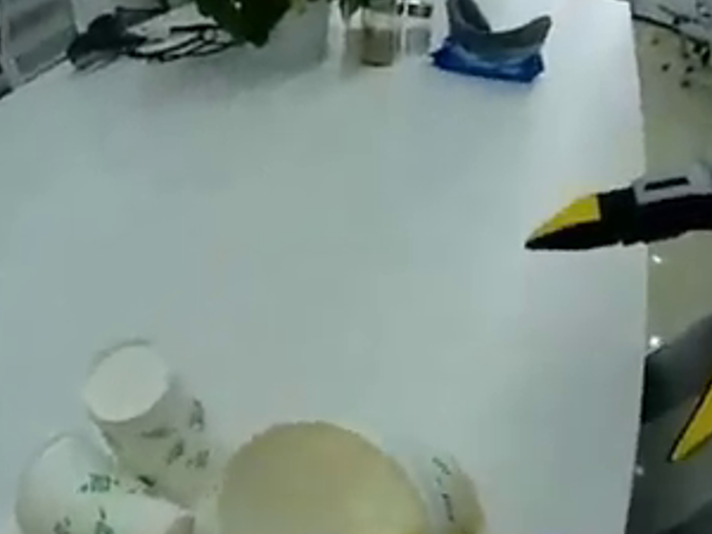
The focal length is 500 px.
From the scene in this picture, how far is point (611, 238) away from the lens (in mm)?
262

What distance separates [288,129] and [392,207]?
211 mm

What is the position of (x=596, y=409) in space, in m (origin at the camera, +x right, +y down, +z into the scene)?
(0.162, 0.096, 0.303)

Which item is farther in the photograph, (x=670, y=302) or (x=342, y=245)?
(x=670, y=302)

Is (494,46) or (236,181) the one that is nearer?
(236,181)

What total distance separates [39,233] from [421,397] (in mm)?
443

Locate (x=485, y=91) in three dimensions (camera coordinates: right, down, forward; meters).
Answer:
(0.183, -0.261, 0.691)

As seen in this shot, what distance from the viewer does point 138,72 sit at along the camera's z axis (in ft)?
2.71

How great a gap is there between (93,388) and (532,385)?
27.5cm

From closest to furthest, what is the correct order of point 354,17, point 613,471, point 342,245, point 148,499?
1. point 148,499
2. point 613,471
3. point 342,245
4. point 354,17

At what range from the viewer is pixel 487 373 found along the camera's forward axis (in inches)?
13.03

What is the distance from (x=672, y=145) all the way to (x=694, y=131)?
1.220ft

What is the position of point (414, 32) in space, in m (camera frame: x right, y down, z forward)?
(0.088, -0.405, 0.795)

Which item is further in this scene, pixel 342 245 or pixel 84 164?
pixel 84 164

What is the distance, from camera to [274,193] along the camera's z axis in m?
0.50

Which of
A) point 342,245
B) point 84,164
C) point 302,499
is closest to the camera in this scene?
point 302,499

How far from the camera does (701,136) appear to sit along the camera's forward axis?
8.026ft

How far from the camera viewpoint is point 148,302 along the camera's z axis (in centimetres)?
39.3

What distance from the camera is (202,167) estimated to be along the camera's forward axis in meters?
0.55

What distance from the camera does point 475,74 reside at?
2.408ft

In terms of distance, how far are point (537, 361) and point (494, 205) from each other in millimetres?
191

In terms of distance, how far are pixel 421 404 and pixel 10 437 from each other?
0.31 m

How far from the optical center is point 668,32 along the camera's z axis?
3.84 meters
